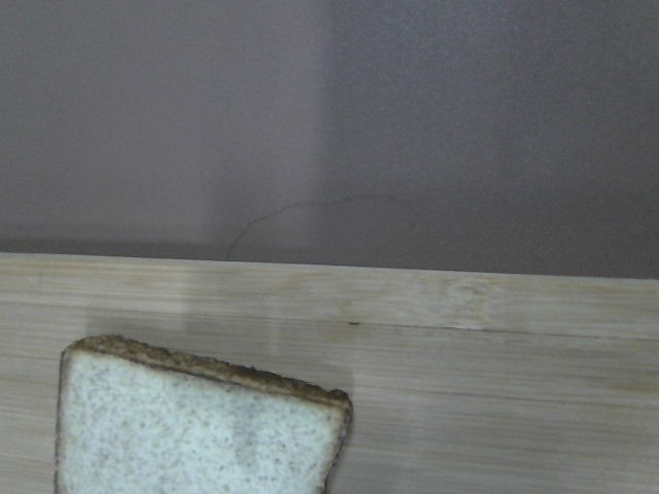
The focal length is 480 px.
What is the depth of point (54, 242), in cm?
21.3
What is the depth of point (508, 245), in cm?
17.7
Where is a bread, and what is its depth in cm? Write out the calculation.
Pixel: (157, 421)
Edges: (58, 414), (350, 414)
Apparent span = 350 - 58 = 292 px
Physical span: about 11.0 cm
Distance from the camera = focal length * physical span / apparent span = 480 * 11.0 / 292 = 18.1 cm
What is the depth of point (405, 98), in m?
0.182
